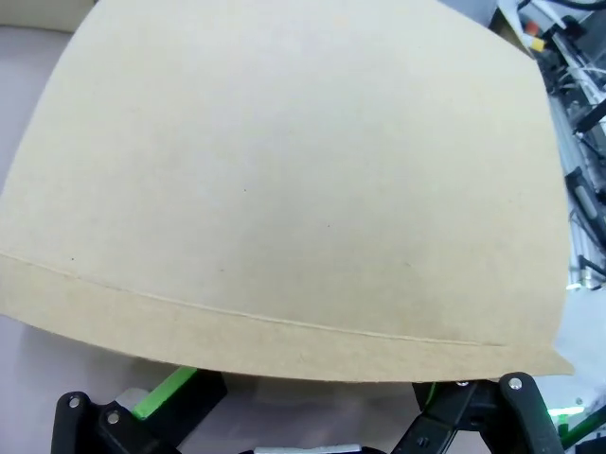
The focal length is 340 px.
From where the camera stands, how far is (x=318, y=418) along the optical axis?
0.451 feet

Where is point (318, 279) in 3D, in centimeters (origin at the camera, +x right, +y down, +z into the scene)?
(0.5, 1.5, 11.1)

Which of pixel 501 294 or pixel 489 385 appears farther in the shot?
pixel 501 294

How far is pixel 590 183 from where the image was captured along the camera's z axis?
590 mm

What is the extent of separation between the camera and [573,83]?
691 millimetres

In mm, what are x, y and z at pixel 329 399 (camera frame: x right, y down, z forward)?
(12, 75, 141)

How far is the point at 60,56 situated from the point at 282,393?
0.24 meters

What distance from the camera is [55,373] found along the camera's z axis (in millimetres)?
104

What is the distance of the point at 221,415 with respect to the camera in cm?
12.5

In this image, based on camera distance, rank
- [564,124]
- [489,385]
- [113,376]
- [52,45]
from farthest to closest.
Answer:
1. [564,124]
2. [52,45]
3. [113,376]
4. [489,385]

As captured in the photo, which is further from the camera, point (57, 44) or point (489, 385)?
point (57, 44)

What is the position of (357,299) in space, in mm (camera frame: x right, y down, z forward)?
(18, 22, 111)

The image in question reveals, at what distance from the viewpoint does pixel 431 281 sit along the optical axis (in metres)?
0.12

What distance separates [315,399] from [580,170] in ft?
2.24

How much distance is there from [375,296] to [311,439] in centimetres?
7.7

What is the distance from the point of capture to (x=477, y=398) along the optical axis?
0.08m

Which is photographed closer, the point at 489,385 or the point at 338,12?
the point at 489,385

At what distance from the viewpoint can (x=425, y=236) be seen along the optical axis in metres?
0.12

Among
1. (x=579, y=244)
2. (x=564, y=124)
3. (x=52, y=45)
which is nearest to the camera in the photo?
(x=52, y=45)

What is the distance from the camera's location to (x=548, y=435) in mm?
61

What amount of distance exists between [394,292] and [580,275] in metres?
0.53

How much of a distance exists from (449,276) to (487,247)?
2.1cm

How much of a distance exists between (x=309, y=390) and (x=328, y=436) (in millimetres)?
25
